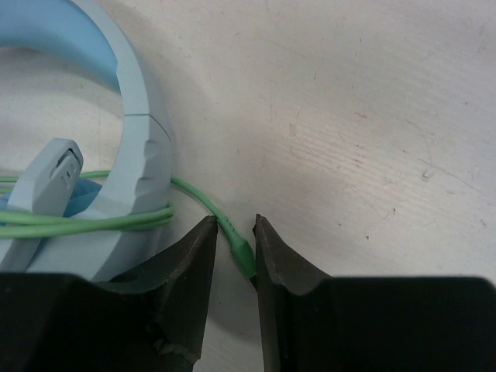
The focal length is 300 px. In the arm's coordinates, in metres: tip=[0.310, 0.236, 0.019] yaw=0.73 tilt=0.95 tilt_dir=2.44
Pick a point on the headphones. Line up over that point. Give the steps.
Headphones: pixel (73, 30)
Where the gripper would land: (237, 223)
Offset right in the image: about -0.063 m
Offset up in the image: about 0.083 m
Image right, in the arm's axes = (cos(yaw), sin(yaw)) = (cos(0.73), sin(0.73)) = (0.745, 0.667)
Image up, in the arm's axes = (-sin(yaw), cos(yaw)) = (-0.667, 0.745)
Move = offset right * image right + offset up * image up = -0.063 * (0.745, 0.667) + 0.083 * (-0.667, 0.745) = (-0.102, 0.020) m
Goal = tip + move = (0.310, 0.236) + (-0.102, 0.020) = (0.208, 0.256) m
Length of the move = sqrt((-0.102)^2 + 0.020^2) = 0.104 m
Lined up before moving (within 0.02 m)? 0.104 >= 0.02, so no
